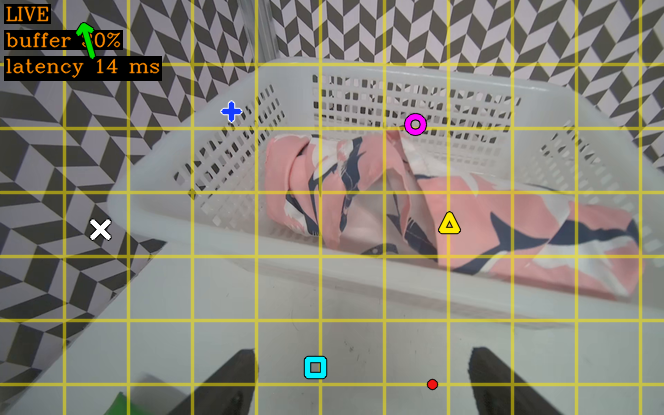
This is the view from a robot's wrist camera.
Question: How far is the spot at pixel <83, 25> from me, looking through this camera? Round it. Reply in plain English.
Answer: I'd say 0.21 m.

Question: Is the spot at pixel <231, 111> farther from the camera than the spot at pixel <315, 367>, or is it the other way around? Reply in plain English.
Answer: That would be the spot at pixel <231, 111>.

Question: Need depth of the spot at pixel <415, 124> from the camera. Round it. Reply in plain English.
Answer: It's about 0.33 m away.

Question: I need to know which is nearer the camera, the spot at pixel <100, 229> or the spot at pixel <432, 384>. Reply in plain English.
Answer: The spot at pixel <432, 384> is closer.

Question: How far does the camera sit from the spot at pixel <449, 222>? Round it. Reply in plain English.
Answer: The depth is 0.15 m.

